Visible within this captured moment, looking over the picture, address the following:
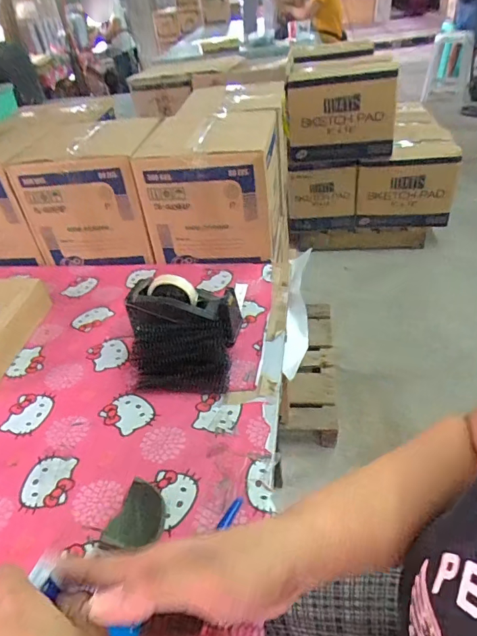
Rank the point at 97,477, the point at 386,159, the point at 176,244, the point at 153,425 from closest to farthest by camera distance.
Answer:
the point at 97,477 → the point at 153,425 → the point at 176,244 → the point at 386,159

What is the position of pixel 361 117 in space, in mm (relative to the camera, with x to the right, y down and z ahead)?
(519, -851, 1823)

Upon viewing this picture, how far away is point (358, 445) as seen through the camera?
136.5 centimetres

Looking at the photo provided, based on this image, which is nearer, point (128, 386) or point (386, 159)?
point (128, 386)

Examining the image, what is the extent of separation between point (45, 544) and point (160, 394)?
260mm

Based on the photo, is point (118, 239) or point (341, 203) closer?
point (118, 239)

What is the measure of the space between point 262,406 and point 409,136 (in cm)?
188.7

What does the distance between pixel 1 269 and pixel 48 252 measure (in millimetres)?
128

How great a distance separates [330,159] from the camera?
191.3 centimetres

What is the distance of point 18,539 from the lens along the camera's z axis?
549mm

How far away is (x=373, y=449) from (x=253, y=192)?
3.044ft

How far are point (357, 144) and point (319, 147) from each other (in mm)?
170

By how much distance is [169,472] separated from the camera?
0.60 m

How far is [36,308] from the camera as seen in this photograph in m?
0.89

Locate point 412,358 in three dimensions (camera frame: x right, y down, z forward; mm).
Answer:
(688, 162, 1702)

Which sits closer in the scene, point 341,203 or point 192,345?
point 192,345

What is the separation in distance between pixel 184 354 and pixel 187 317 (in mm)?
71

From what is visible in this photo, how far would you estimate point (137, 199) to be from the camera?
36.50 inches

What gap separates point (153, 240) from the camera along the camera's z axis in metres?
0.99

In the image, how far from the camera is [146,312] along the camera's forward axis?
2.521ft

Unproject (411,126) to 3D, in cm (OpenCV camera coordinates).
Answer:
(86.5, -96.0, 215.6)

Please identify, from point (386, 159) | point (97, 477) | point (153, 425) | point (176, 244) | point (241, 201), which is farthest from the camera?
point (386, 159)

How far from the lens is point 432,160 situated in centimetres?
199.3
